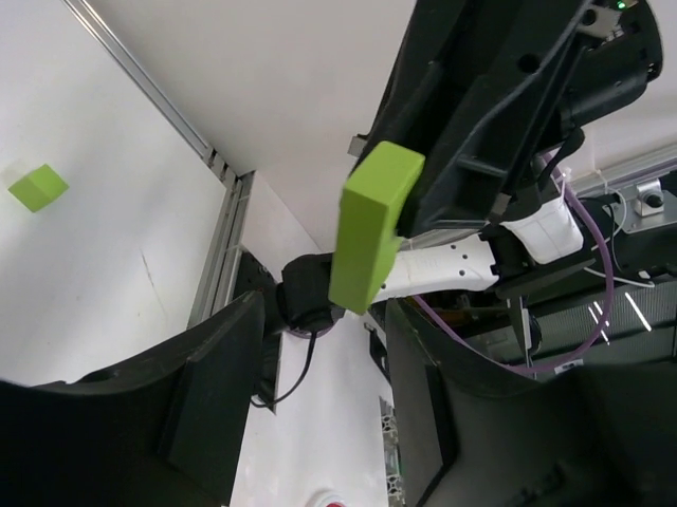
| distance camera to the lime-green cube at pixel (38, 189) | 32.8 cm. |
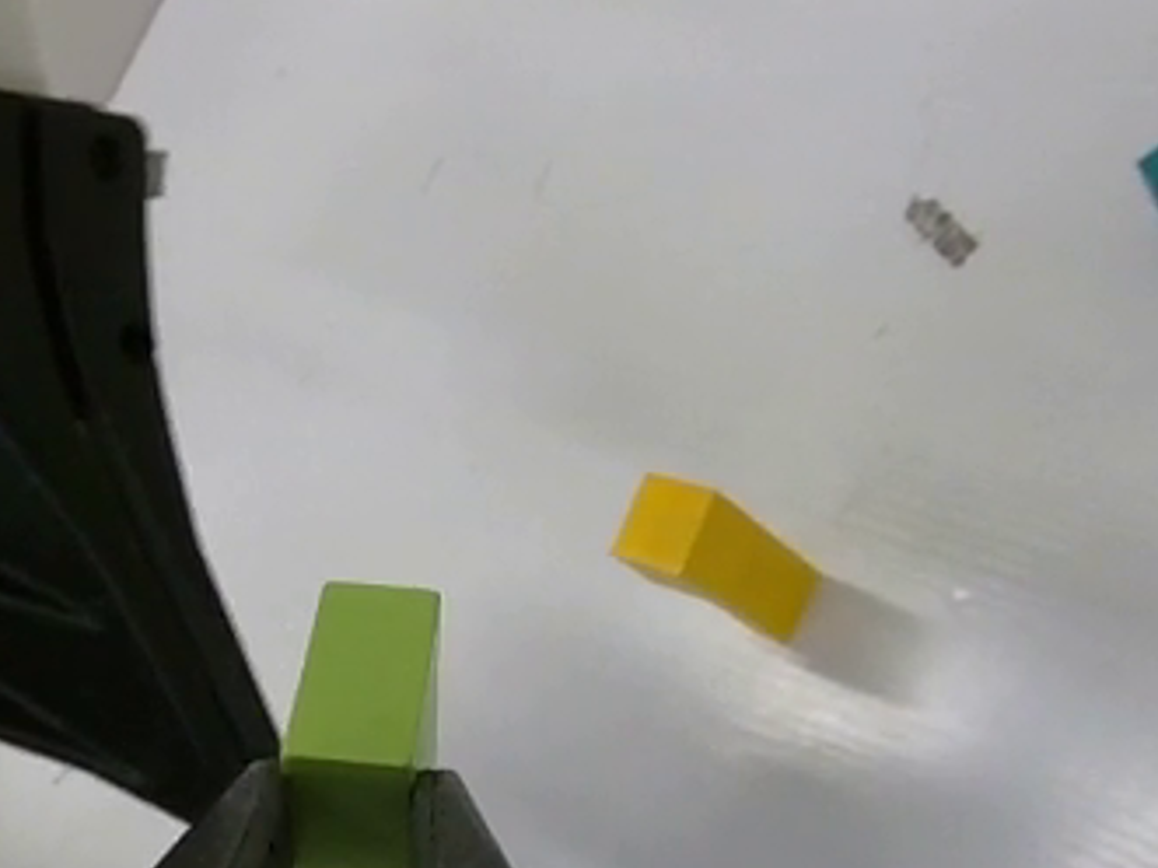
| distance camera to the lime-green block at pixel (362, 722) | 14.0 cm. |
